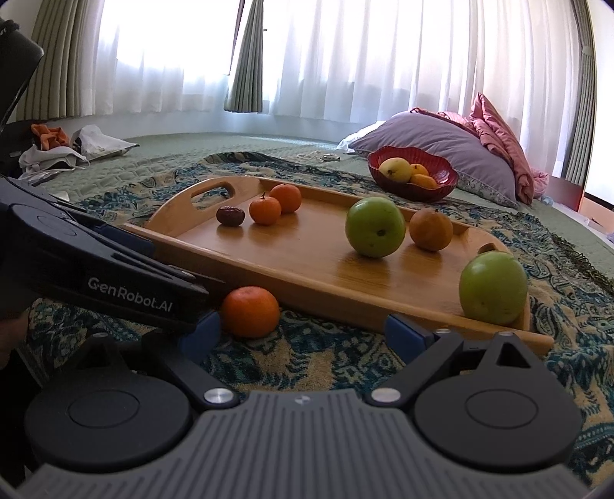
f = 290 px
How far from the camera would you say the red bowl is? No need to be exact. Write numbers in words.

Sixty centimetres

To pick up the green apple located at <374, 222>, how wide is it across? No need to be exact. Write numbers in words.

Six centimetres

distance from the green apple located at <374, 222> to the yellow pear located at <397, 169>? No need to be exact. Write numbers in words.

Thirty-eight centimetres

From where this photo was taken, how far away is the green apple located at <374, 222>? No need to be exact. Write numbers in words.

Twenty-four centimetres

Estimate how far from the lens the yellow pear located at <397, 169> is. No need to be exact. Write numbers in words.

Fifty-seven centimetres

